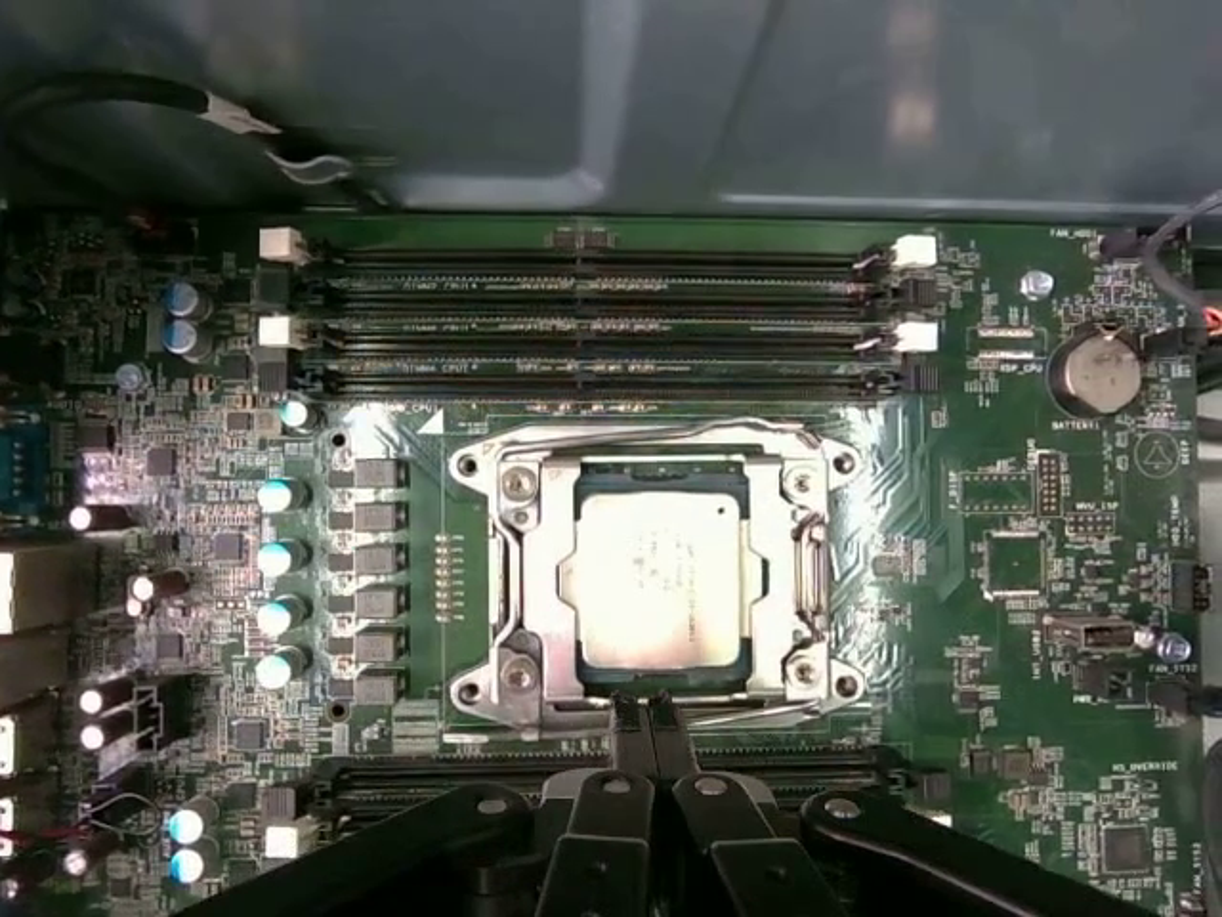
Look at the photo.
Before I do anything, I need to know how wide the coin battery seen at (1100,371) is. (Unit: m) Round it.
I'd say 0.02m.
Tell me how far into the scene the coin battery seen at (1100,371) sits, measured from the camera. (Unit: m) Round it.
Close to 0.19m.
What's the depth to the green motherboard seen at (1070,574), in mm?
198mm, roughly.
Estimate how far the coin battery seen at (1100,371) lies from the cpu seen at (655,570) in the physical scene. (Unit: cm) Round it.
Around 13cm, point to point.
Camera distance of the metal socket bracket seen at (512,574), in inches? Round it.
7in or so.
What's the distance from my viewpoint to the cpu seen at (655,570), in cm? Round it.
The depth is 19cm.
